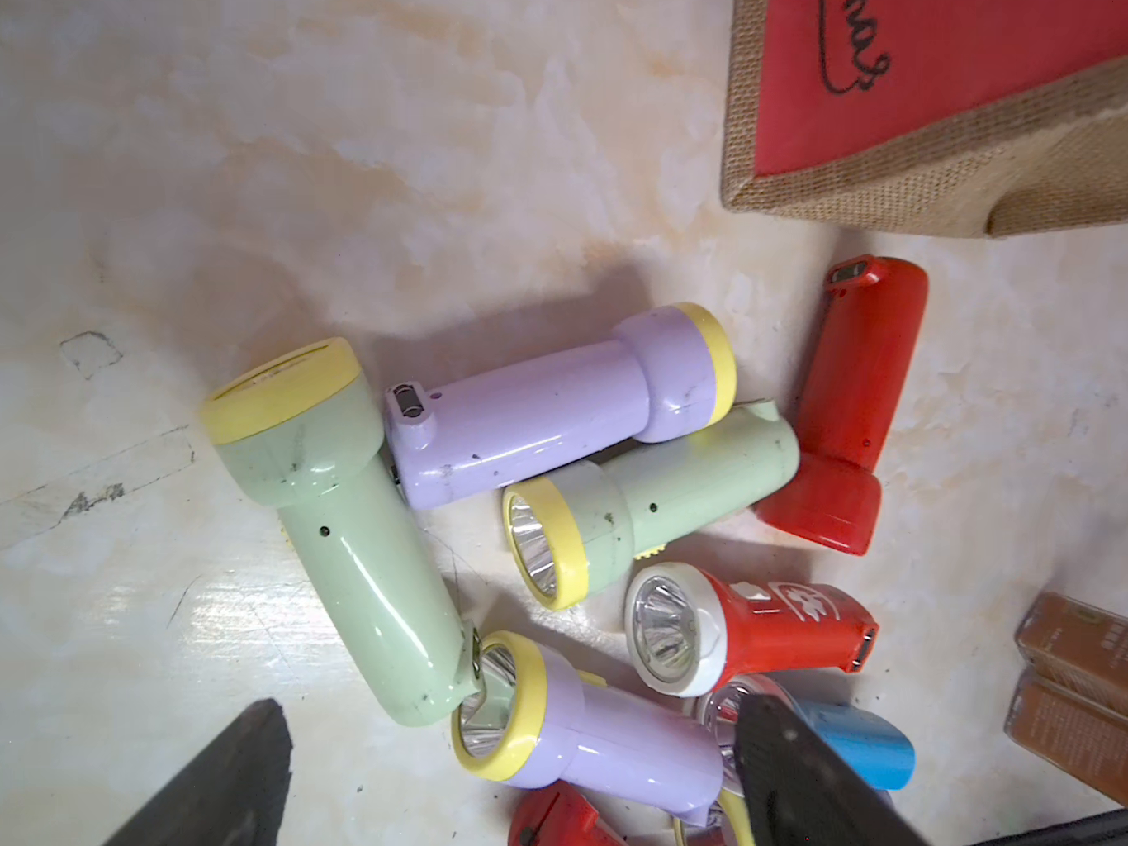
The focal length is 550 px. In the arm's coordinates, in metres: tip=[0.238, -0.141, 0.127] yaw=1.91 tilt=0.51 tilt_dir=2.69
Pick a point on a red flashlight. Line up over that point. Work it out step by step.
Red flashlight: pixel (827, 503)
Going straight down, the gripper lands at: (409, 568)
Gap right in the image ≈ 0.174 m
Gap up in the image ≈ 0.003 m
Image right, in the arm's axes = (cos(yaw), sin(yaw)) = (cos(1.91), sin(1.91)) = (-0.333, 0.943)
Image up, in the arm's axes = (-sin(yaw), cos(yaw)) = (-0.943, -0.333)
Move = gap right × image right + gap up × image up = 0.174 × (-0.333, 0.943) + 0.003 × (-0.943, -0.333) = (-0.061, 0.163) m
Goal = tip + move = (0.238, -0.141) + (-0.061, 0.163) = (0.177, 0.022) m
Length of the move = √((-0.061)² + 0.163²) = 0.174 m
Lined up to begin with (within 0.02 m)? 0.174 ≥ 0.02, so no
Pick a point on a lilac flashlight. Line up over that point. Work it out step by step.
Lilac flashlight: pixel (486, 431)
Going straight down, the gripper lands at: (409, 568)
Gap right in the image ≈ 0.025 m
Gap up in the image ≈ 0.039 m
Image right, in the arm's axes = (cos(yaw), sin(yaw)) = (cos(1.91), sin(1.91)) = (-0.333, 0.943)
Image up, in the arm's axes = (-sin(yaw), cos(yaw)) = (-0.943, -0.333)
Move = gap right × image right + gap up × image up = 0.025 × (-0.333, 0.943) + 0.039 × (-0.943, -0.333) = (-0.045, 0.011) m
Goal = tip + move = (0.238, -0.141) + (-0.045, 0.011) = (0.193, -0.130) m
Length of the move = √((-0.045)² + 0.011²) = 0.046 m
Lined up to begin with (within 0.02 m)? 0.046 ≥ 0.02, so no
